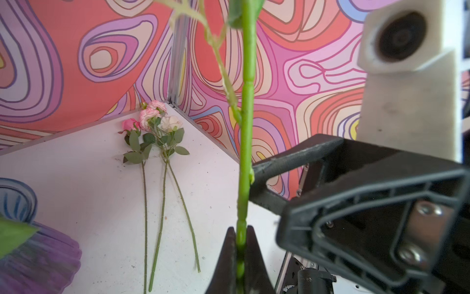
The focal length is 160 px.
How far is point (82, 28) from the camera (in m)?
0.422
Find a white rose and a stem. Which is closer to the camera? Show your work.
White rose: at (170, 121), depth ≈ 61.0 cm
Stem: at (155, 255), depth ≈ 37.4 cm
Comparison: 37.4 < 61.0
Answer: stem
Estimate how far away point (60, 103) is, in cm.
47.0
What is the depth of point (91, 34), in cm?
44.5
